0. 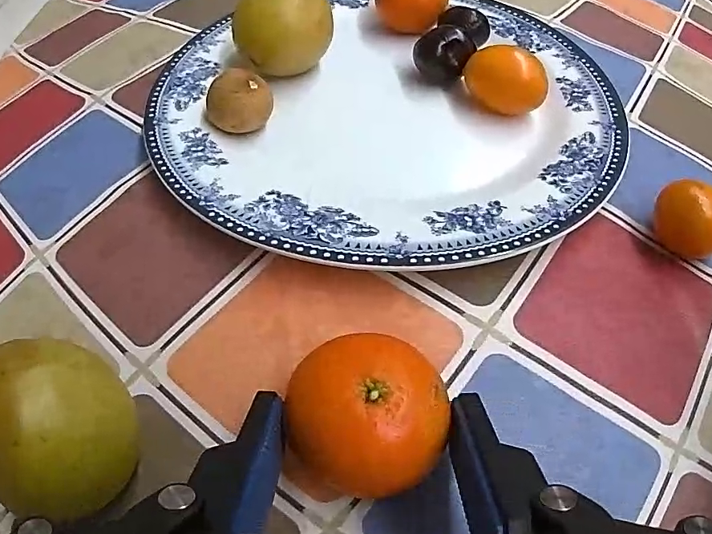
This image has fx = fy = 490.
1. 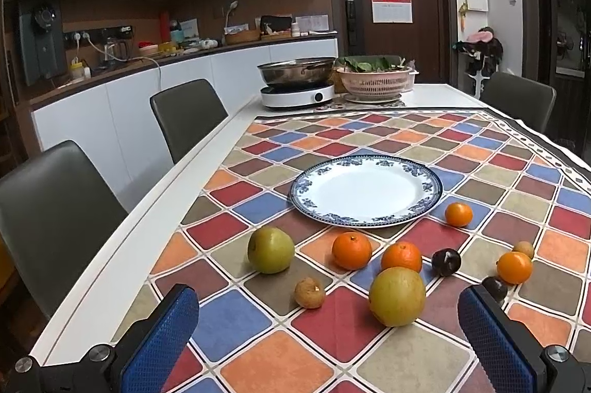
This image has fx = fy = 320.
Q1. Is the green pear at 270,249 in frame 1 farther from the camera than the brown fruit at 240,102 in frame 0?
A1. Yes

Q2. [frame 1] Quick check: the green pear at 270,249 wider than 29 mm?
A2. Yes

